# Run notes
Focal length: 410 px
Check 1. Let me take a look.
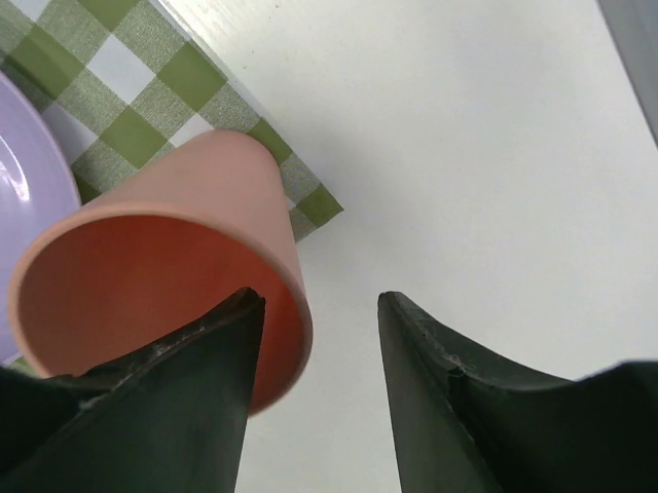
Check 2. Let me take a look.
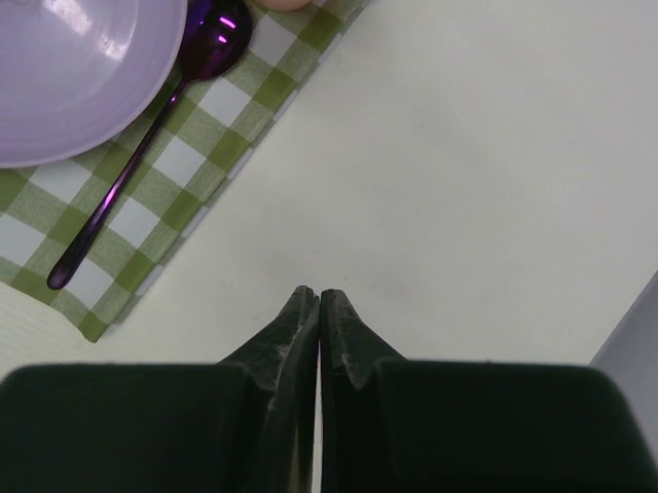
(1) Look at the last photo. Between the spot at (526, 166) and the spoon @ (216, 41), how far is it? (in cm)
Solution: 25.0cm
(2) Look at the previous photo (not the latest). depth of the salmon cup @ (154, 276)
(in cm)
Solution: 18.0cm
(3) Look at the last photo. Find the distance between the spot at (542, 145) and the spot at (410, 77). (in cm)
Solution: 12.7cm
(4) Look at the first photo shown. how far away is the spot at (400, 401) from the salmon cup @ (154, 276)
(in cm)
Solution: 12.4cm
